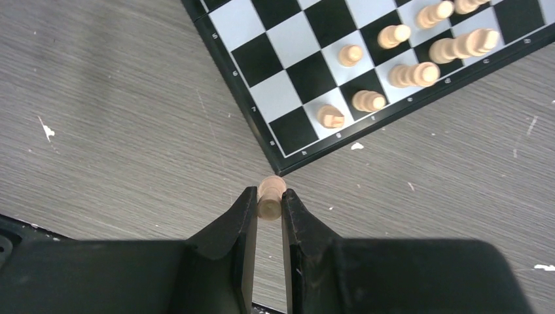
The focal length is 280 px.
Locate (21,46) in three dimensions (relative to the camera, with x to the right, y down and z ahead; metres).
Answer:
(-0.213, -0.096, 0.237)

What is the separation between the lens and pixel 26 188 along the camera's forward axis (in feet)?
0.880

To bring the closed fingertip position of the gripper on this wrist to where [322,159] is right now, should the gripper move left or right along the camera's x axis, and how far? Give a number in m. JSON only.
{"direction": "right", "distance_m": 0.047}

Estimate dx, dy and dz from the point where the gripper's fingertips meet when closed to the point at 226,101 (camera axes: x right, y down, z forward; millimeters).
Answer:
(-38, -69, 96)

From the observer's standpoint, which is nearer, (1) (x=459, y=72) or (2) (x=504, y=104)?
(1) (x=459, y=72)

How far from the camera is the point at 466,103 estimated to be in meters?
0.242

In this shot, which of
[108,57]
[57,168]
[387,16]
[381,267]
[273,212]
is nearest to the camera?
[381,267]

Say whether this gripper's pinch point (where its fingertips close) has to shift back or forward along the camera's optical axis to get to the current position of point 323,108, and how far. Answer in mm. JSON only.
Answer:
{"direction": "forward", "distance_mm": 72}

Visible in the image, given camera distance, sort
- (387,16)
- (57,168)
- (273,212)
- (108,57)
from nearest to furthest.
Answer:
(273,212)
(387,16)
(108,57)
(57,168)

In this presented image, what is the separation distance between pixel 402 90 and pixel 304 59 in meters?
0.082

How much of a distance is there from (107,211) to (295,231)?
0.252m

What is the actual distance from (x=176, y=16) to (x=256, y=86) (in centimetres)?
8.8

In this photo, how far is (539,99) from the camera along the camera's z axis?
0.240m

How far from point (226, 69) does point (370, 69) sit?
113 millimetres

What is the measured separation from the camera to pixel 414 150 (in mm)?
253

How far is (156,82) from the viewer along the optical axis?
24.2cm

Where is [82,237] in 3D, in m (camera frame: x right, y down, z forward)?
(-0.192, 0.077, 0.280)

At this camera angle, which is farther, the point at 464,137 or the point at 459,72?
the point at 464,137

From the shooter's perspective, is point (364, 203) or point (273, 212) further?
point (364, 203)

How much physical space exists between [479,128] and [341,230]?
0.153 meters

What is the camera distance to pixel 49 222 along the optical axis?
0.277m

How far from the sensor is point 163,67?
239mm

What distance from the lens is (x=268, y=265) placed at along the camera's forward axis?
0.931 feet

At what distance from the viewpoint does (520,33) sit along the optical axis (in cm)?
21.3

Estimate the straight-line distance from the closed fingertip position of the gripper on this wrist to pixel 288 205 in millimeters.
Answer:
37

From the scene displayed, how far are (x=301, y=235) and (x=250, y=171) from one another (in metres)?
0.180

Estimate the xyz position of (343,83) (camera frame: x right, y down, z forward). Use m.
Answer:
(0.055, -0.061, 0.224)
